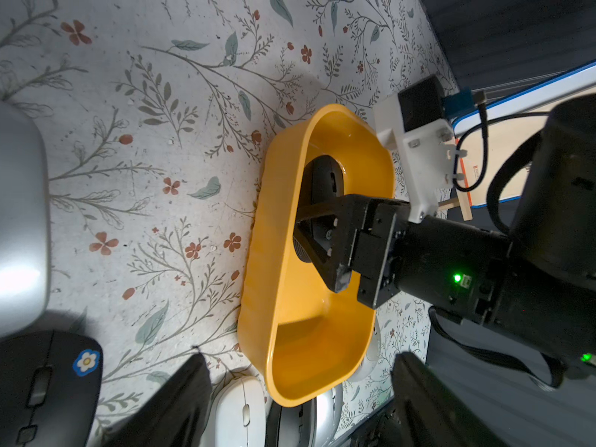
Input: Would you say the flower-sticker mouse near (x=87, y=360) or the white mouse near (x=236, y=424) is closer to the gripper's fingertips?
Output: flower-sticker mouse
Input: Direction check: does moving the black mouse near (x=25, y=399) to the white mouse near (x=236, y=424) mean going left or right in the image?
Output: right
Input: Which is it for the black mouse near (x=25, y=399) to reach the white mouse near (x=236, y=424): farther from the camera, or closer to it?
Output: farther
